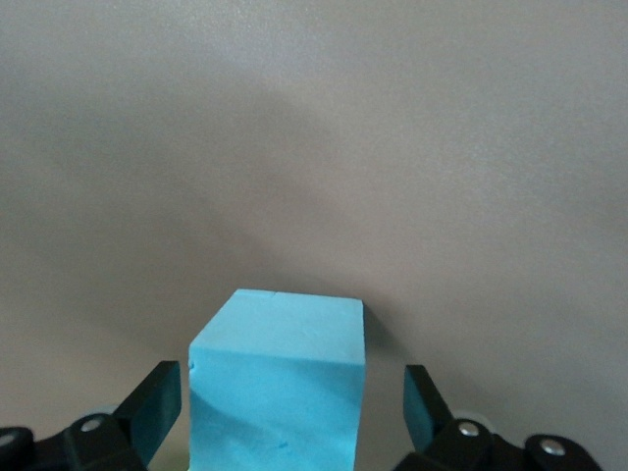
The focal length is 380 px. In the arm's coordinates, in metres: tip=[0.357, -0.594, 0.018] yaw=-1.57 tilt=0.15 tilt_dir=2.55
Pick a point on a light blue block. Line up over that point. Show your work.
Light blue block: pixel (277, 388)
Where the gripper would land: (293, 383)
Error right in the image ≈ 0.001 m
Error up in the image ≈ 0.021 m
Image right, in the arm's axes = (cos(yaw), sin(yaw)) = (cos(-1.57), sin(-1.57)) = (0.001, -1.000)
Image up, in the arm's axes = (-sin(yaw), cos(yaw)) = (1.000, 0.001)
Move = error right · image right + error up · image up = 0.001 · (0.001, -1.000) + 0.021 · (1.000, 0.001) = (0.021, -0.001) m
New position = tip + move = (0.357, -0.594) + (0.021, -0.001) = (0.378, -0.595) m
Distance to move = √(0.021² + (-0.001)²) = 0.021 m
Lined up to begin with (within 0.02 m)? 0.021 ≥ 0.02, so no
